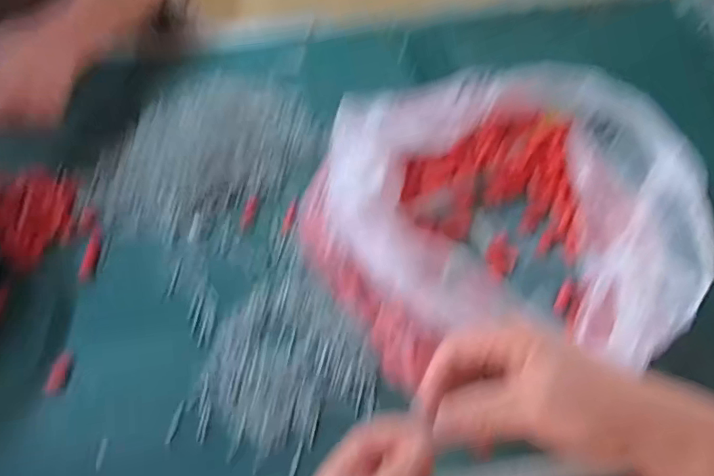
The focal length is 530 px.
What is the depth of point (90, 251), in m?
0.545
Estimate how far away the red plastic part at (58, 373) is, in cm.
48.3
